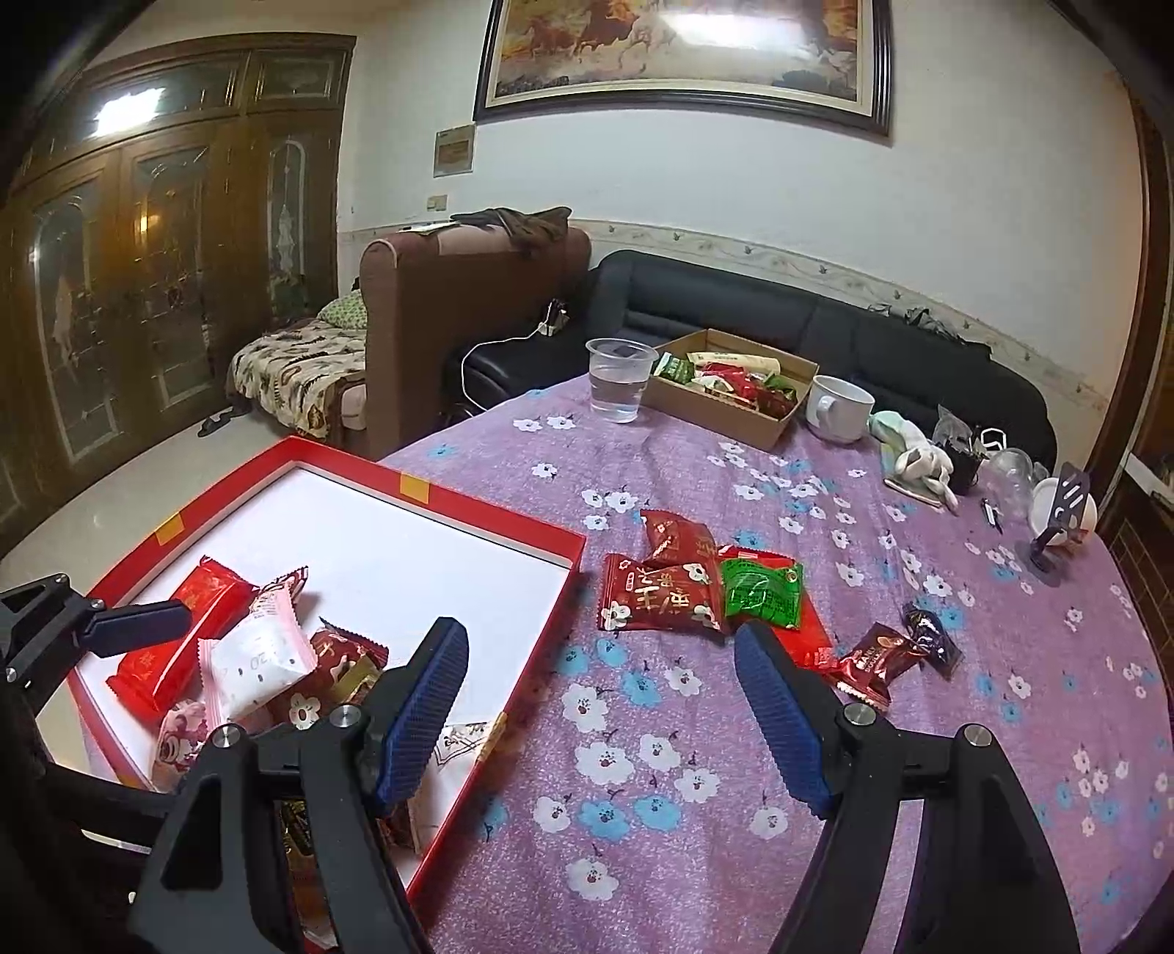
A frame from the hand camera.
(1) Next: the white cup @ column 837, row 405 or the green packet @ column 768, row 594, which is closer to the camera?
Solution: the green packet
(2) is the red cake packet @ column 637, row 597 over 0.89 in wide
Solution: yes
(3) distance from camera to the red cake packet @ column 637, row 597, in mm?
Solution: 250 mm
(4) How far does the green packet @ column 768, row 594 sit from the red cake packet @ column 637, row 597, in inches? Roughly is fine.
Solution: 3 in
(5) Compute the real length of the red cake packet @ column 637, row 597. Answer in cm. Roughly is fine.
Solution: 7 cm
